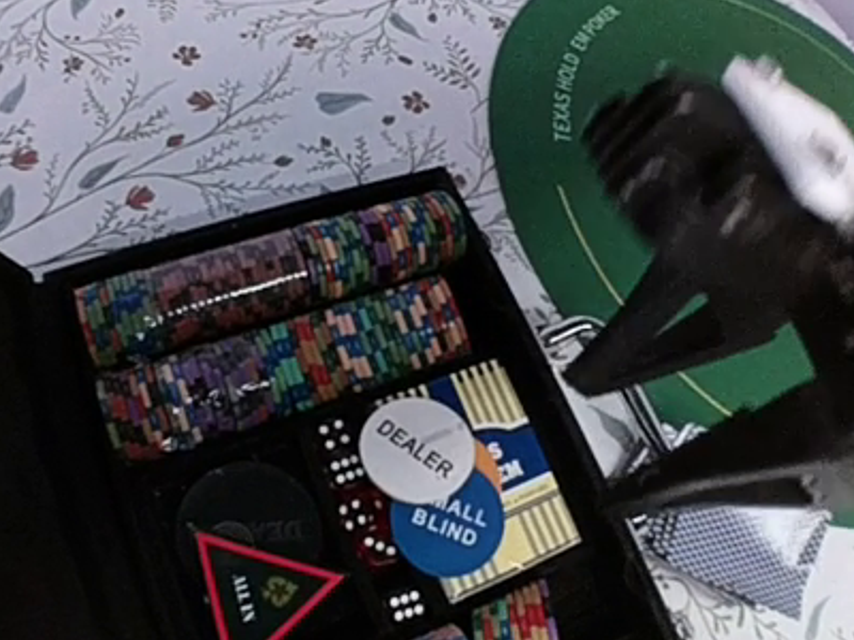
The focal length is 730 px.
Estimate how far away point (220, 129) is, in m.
0.389
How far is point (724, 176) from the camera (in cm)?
11.2
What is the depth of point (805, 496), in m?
0.186
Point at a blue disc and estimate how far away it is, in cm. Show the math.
Position in the image: (449, 540)
Endpoints: (441, 502), (467, 572)
Size in the image = √((467 - 441)² + (572 - 502)²) = 75 px
Physical size ≈ 3.1 cm
Depth = focal length × physical size / size in the image = 730 × 3.1 / 75 = 30.2 cm
